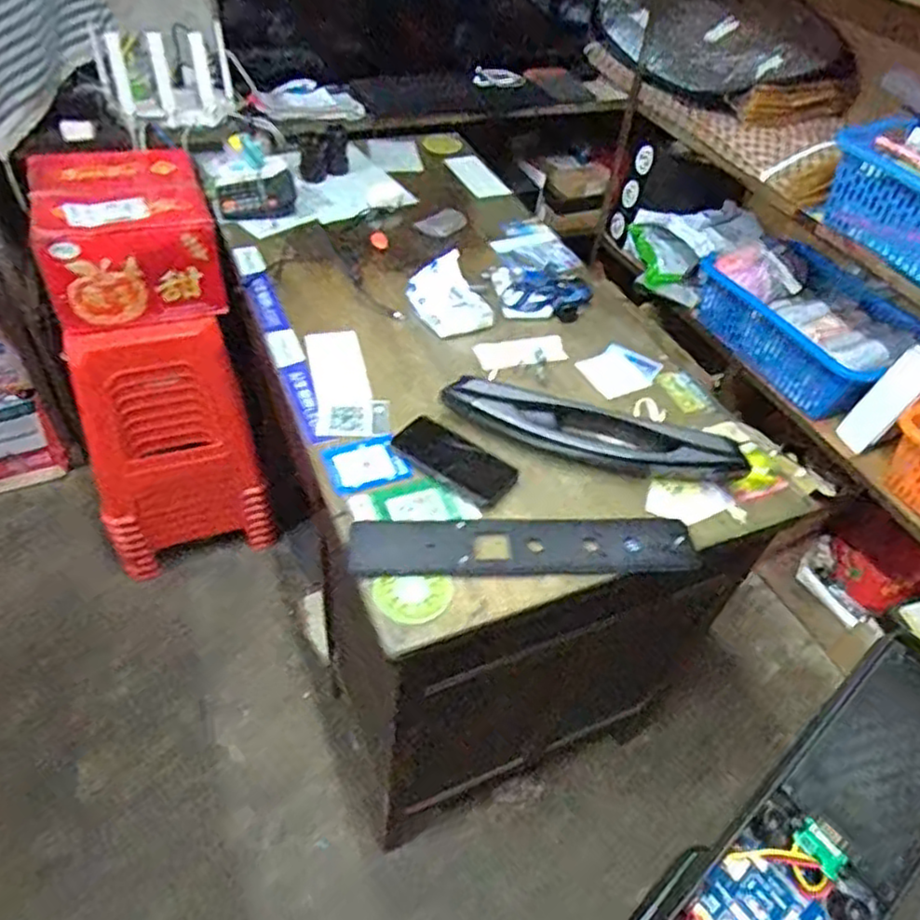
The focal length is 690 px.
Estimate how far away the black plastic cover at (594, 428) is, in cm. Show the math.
Edges: (440, 399), (749, 472)
True size across the line of sight ≈ 42.5 cm
Size in the image = √((749 − 440)² + (472 − 399)²) = 318 px
Distance from the camera = focal length × true size ÷ size in the image = 690 × 42.5 ÷ 318 = 92.2 cm
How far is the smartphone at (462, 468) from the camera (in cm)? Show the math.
Edges: (401, 430), (507, 494)
True size across the line of sight ≈ 16.2 cm
Size in the image = √((507 − 401)² + (494 − 430)²) = 124 px
Distance from the camera = focal length × true size ÷ size in the image = 690 × 16.2 ÷ 124 = 90.1 cm
